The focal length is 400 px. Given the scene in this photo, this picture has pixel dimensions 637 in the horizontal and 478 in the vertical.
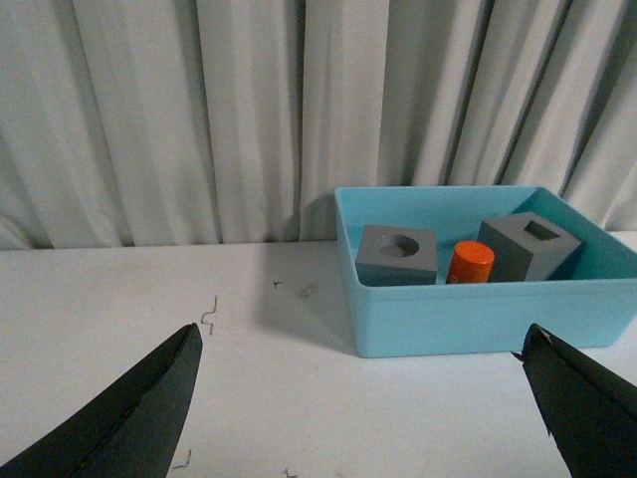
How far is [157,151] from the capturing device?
0.538 meters

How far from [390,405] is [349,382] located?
0.154 ft

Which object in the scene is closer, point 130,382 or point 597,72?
point 130,382

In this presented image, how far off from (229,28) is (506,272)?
0.448m

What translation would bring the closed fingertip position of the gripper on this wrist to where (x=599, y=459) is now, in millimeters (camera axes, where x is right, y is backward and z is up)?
(46, 25, -20)

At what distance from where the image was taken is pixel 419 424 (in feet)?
1.214

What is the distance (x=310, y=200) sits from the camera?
1.958ft

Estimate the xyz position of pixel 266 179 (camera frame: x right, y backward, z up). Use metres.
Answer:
(-0.076, -0.579, 0.095)

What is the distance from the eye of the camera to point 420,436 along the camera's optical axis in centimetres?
36.0

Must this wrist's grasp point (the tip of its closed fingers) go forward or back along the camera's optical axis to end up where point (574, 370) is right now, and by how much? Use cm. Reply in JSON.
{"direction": "back", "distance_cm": 2.0}

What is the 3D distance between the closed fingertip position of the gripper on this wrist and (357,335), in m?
0.334

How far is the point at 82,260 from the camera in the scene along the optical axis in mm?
594

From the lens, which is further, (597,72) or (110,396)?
(597,72)

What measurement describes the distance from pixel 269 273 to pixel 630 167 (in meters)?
0.579

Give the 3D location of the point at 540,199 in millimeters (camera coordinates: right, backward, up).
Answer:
(331, -587, 67)

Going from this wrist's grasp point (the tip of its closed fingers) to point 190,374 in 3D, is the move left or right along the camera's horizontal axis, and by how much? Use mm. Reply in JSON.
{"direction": "left", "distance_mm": 39}

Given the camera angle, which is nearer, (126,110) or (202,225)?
(126,110)

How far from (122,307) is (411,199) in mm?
425

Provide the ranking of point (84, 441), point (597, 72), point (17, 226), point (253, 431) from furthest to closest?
point (17, 226)
point (597, 72)
point (253, 431)
point (84, 441)

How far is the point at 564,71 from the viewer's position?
1.716 ft

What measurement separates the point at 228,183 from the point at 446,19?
35.6 centimetres

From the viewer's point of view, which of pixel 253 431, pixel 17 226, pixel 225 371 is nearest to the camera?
pixel 253 431

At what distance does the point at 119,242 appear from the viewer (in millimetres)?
629

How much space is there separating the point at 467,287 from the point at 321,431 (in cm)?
19.1

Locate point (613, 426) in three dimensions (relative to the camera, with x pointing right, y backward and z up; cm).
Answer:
(5.5, -7.3, -3.4)

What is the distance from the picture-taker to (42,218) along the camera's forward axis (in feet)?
1.899

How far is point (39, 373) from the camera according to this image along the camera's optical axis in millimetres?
416
